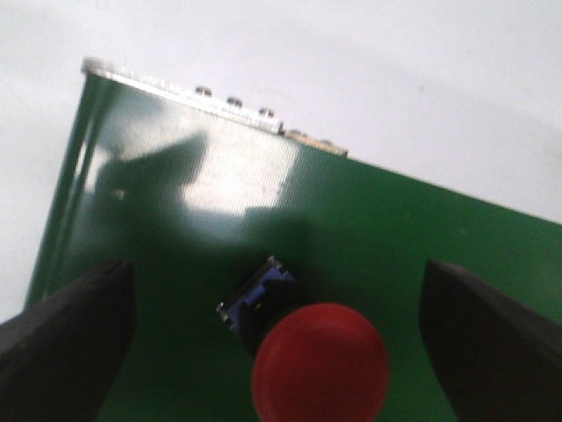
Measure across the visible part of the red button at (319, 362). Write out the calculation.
Actual size ≈ 3.3 cm
Edge pixels: (255, 362), (388, 362)
Size in the image = 388 − 255 = 133 px
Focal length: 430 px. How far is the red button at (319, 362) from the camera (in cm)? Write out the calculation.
Distance from the camera = focal length × actual size ÷ size in the image = 430 × 3.3 ÷ 133 = 10.7 cm
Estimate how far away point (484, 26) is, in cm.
29.0
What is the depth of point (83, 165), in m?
0.166
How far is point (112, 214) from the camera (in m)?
0.168
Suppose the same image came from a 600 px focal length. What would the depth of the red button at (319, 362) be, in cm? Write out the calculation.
Distance from the camera = focal length × actual size ÷ size in the image = 600 × 3.3 ÷ 133 = 14.9 cm
